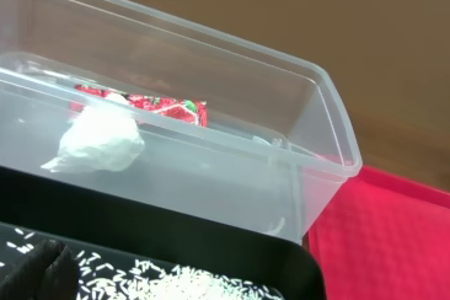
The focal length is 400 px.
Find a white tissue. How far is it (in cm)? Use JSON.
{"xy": [102, 144], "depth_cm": 25.7}
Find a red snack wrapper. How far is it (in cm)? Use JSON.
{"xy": [176, 107], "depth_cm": 41.8}
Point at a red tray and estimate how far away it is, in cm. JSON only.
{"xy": [395, 228], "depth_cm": 41.1}
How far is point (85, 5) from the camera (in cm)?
38.0
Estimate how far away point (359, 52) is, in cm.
61.0
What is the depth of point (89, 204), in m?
0.258
